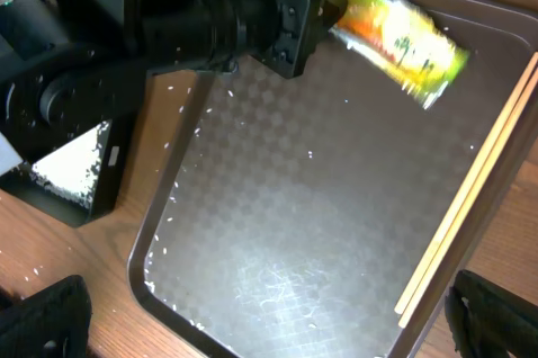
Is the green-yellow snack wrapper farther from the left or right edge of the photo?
Left

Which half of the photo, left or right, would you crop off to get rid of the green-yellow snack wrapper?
Right

